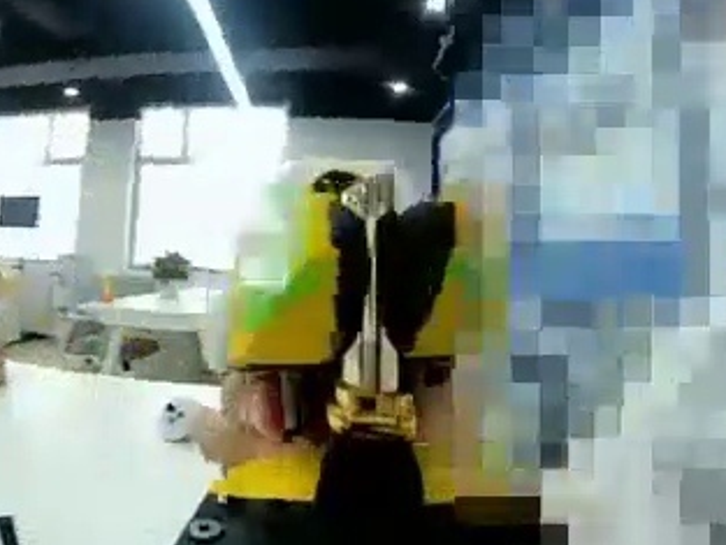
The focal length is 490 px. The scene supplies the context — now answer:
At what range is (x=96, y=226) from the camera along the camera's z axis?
454.8 cm

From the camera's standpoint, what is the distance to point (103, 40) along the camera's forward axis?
11.317ft

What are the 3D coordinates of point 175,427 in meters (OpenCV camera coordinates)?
(-0.249, 0.213, 0.601)

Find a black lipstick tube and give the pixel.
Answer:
[363,536]

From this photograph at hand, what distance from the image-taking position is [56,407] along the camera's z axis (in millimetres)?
662

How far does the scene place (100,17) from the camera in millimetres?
3090

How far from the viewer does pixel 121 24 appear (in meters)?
3.237

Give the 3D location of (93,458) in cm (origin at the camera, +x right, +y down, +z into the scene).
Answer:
(-32.7, 23.8, 50.7)

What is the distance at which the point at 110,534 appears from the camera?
35.0 cm

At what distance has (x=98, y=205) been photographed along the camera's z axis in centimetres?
456.4

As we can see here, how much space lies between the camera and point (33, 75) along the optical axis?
3.686 metres
